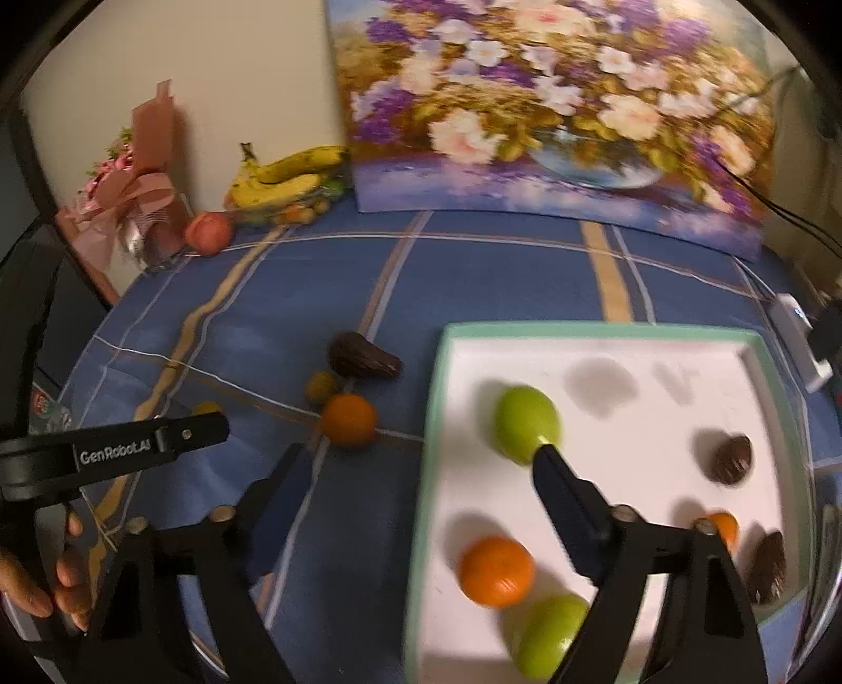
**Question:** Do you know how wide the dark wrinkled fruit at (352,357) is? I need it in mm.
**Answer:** 28 millimeters

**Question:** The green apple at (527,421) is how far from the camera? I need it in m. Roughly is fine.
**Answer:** 0.16 meters

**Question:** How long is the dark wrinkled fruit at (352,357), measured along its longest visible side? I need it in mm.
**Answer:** 48 millimeters

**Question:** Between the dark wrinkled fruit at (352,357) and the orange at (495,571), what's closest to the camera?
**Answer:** the orange

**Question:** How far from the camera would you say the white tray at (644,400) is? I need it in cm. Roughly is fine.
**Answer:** 18 centimeters

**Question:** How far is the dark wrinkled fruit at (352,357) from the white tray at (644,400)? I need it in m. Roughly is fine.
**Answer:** 0.21 meters

